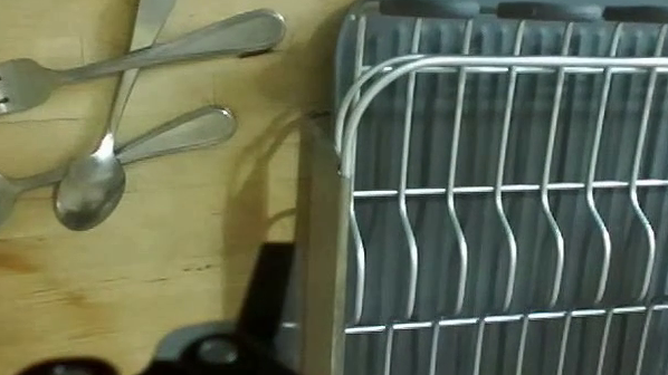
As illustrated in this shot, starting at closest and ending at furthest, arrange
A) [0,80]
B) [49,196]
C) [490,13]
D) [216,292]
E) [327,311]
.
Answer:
1. [490,13]
2. [327,311]
3. [0,80]
4. [49,196]
5. [216,292]

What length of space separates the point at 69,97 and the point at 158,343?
6.61 inches

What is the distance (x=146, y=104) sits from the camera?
18.82 inches

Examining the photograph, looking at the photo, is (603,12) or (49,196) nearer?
(603,12)

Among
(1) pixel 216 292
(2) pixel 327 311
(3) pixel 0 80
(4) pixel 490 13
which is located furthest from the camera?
(1) pixel 216 292

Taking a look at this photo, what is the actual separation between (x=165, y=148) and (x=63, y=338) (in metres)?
0.139

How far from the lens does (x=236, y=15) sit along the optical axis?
0.467m

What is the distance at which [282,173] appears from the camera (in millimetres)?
511

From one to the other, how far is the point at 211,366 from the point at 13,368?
0.451 m

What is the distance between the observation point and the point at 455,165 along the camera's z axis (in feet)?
1.561

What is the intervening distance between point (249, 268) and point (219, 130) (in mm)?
95

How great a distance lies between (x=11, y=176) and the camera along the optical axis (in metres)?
0.475

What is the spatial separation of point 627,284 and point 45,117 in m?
0.373

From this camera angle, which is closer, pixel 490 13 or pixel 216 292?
pixel 490 13

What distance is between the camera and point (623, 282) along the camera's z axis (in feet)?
1.728

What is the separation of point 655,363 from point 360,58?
31.4cm

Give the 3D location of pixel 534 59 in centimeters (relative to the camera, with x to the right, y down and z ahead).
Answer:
(9.5, -6.1, 38.5)

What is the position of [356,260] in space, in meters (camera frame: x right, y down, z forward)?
(0.014, 0.043, 0.478)

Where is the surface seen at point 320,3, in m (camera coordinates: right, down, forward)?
(-0.008, -0.106, 0.474)

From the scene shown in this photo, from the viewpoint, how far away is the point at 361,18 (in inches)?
16.77

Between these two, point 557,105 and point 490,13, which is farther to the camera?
point 557,105

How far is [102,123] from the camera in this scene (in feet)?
1.562

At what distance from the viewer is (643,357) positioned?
1.852 feet
